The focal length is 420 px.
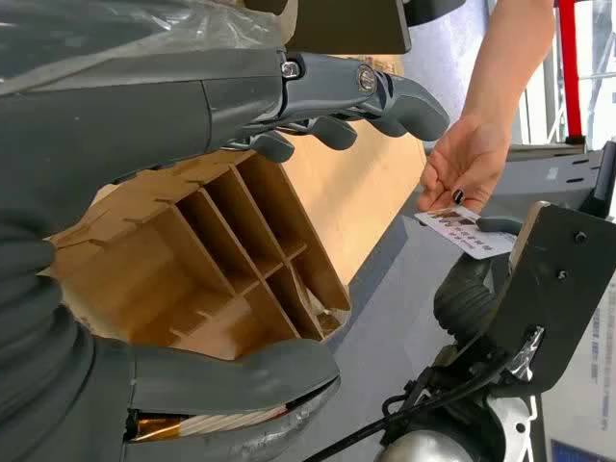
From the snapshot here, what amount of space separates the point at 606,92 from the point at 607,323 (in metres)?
1.53

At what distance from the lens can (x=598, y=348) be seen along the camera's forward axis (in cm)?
264.2

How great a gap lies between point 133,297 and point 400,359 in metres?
1.84

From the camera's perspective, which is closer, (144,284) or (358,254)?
(144,284)

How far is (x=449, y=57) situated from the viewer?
202.3 cm

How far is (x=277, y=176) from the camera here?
301 mm

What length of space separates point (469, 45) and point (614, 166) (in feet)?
4.83

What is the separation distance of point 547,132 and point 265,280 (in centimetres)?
316.8

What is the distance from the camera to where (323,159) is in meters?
0.51

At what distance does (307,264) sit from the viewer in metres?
0.36

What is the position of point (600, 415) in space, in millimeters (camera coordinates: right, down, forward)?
(2170, 1371, 2918)

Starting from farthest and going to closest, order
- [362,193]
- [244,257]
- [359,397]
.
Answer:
[359,397]
[362,193]
[244,257]

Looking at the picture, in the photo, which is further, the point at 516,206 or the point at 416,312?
the point at 416,312

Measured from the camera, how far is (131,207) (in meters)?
0.29

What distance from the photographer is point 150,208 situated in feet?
0.89

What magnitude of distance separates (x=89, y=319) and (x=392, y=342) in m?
1.74

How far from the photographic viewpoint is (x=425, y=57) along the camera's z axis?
1.85 m

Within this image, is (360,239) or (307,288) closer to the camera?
(307,288)

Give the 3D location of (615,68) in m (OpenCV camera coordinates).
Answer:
(1.996, -1.053, 2.561)

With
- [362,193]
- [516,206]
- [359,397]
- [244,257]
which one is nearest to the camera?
[244,257]

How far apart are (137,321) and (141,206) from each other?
0.318 ft

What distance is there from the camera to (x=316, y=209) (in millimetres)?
510

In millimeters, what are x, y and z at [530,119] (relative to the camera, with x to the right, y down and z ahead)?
(1505, -750, 2713)
